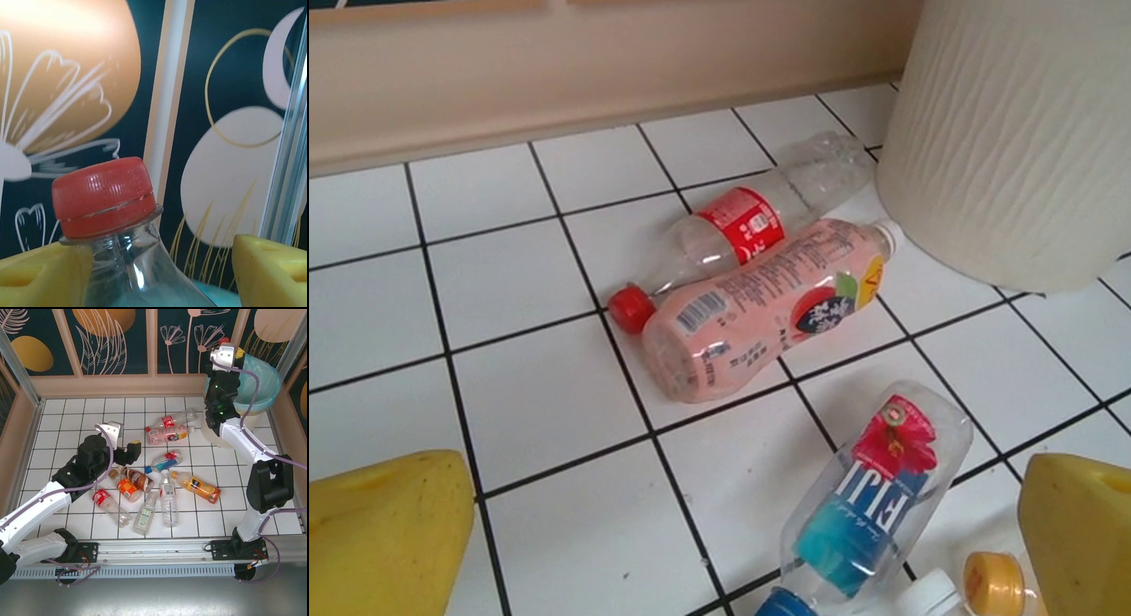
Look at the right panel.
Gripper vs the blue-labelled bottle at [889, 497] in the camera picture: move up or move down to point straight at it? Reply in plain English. In the picture, down.
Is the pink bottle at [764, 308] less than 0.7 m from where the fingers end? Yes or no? Yes
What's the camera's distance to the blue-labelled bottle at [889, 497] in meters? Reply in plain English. Its depth is about 0.309 m.
